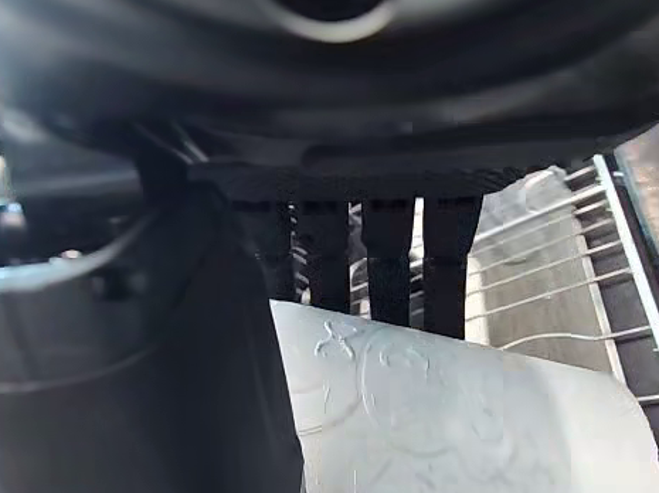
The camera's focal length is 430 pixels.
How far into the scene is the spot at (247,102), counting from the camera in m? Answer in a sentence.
The spot at (247,102) sits about 0.052 metres away.

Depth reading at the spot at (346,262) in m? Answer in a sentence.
That's 0.139 metres.

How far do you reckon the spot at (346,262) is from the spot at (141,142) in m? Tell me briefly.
Around 0.092 metres, point to point.

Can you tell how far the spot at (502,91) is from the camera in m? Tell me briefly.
Close to 0.052 metres.

